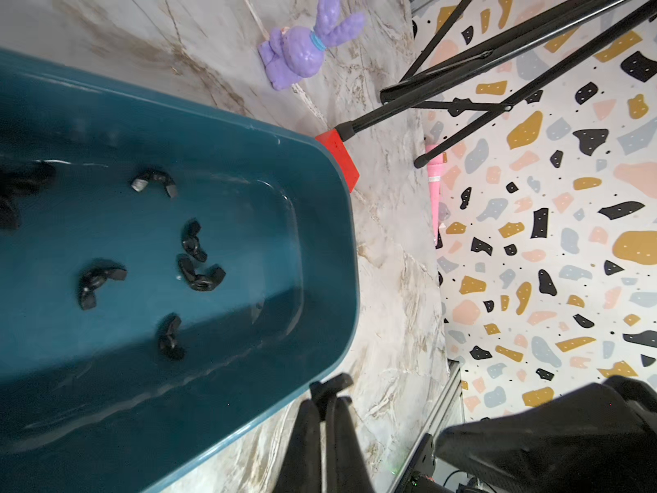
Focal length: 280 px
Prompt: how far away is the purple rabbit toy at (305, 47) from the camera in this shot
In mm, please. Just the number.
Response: 219

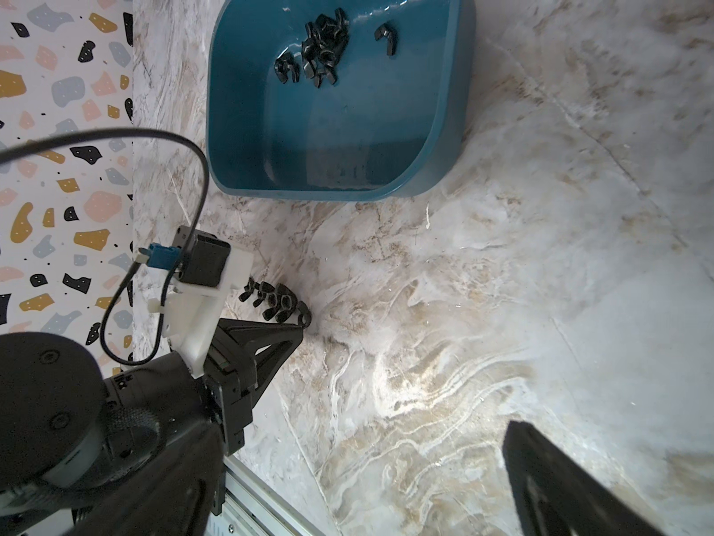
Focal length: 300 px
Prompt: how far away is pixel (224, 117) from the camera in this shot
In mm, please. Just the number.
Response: 294

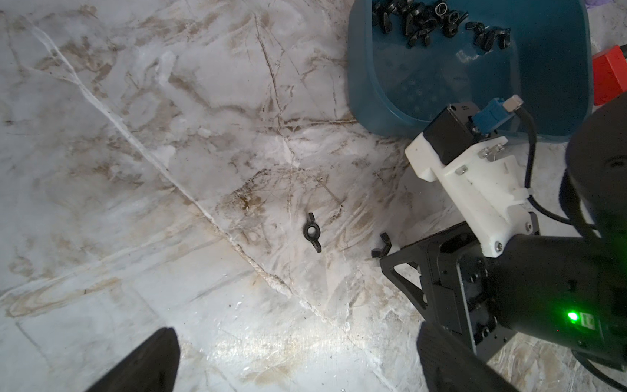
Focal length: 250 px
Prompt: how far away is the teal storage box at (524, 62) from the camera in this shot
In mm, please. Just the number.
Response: 310

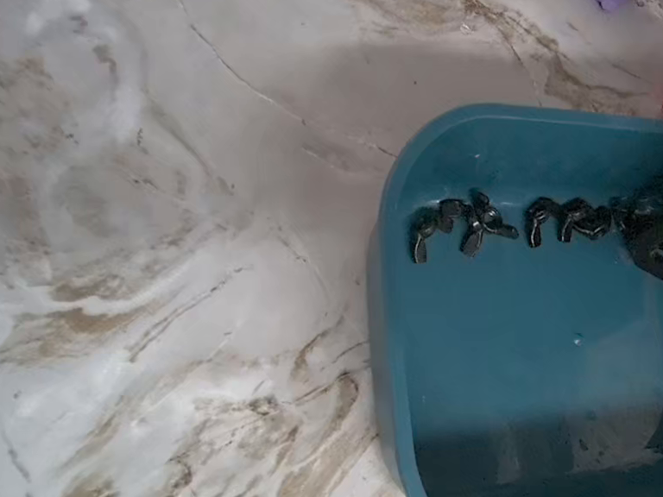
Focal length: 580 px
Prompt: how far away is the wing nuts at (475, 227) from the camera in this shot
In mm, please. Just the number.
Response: 267

